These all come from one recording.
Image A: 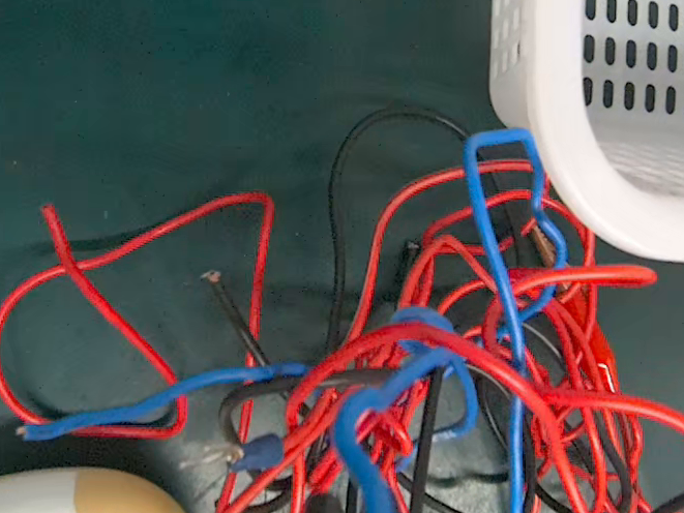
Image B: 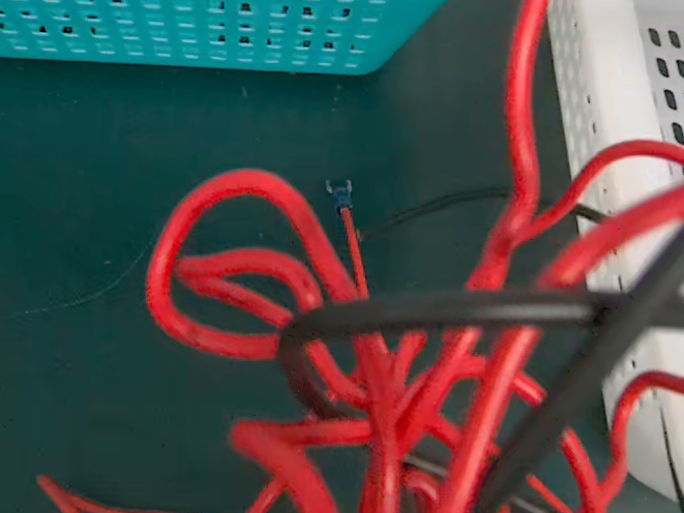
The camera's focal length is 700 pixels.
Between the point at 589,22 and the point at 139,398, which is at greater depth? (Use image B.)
The point at 139,398 is the farther one.
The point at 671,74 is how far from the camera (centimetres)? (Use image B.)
The point at 671,74 sits about 30.3 centimeters away.
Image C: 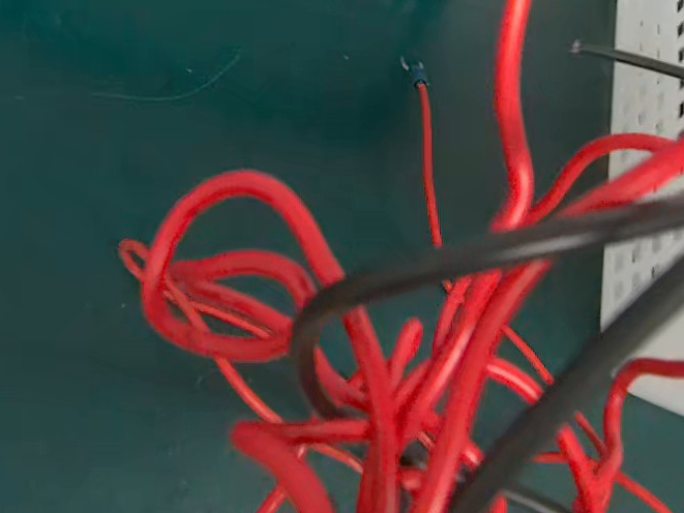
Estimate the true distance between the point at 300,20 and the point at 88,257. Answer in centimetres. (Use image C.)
The distance is about 11.6 centimeters.
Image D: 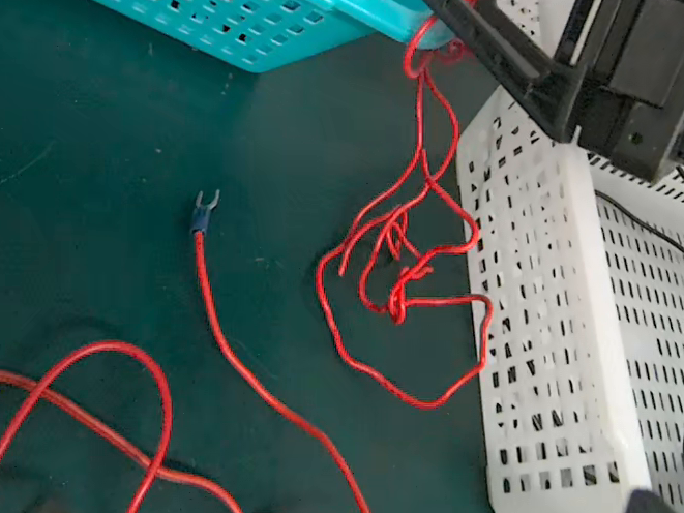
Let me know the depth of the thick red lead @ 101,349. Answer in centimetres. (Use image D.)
It's 24.7 centimeters away.
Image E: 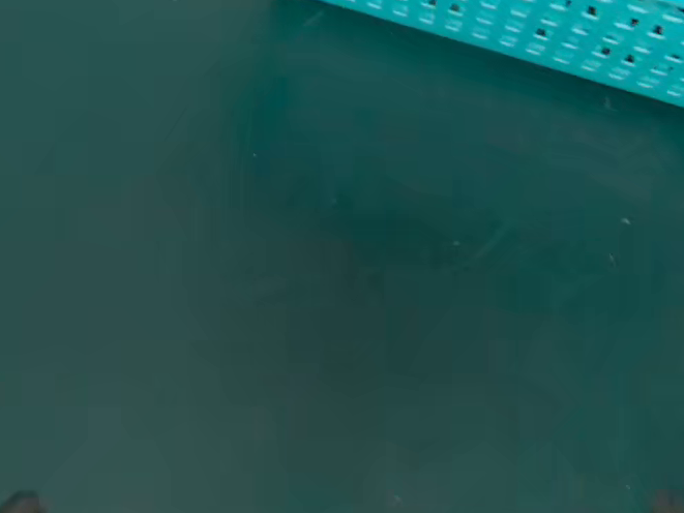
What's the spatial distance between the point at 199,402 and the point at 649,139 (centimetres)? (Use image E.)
Somewhere around 19.0 centimeters.
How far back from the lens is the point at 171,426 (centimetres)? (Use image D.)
26.4 centimeters.
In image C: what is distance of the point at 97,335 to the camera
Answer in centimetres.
Its depth is about 22.1 centimeters.
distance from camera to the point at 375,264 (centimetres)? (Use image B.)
26.4 centimeters, roughly.
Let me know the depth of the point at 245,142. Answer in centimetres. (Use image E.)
26.6 centimeters or so.
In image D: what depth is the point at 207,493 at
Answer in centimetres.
26.6 centimeters or so.
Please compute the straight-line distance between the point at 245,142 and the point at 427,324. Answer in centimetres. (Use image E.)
approx 9.4 centimeters
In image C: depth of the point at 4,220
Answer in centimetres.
Looks like 21.7 centimeters.
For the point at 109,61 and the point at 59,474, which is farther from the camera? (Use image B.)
Farther: the point at 109,61
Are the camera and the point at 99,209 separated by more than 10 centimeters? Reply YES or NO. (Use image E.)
YES
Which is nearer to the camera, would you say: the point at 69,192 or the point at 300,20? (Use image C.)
It looks like the point at 69,192 is nearer.
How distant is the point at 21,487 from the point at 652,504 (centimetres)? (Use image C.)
approx 21.8 centimeters
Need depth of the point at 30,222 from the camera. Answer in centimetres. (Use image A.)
Its depth is about 22.7 centimeters.
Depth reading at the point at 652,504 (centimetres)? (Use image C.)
Approximately 27.6 centimeters.
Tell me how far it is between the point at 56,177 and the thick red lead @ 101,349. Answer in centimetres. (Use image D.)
Around 6.4 centimeters.
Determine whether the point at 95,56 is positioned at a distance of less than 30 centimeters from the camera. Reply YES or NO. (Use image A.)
YES
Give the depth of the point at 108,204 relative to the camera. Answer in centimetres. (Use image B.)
I'd say 25.8 centimeters.
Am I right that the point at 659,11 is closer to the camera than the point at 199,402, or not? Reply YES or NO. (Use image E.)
YES
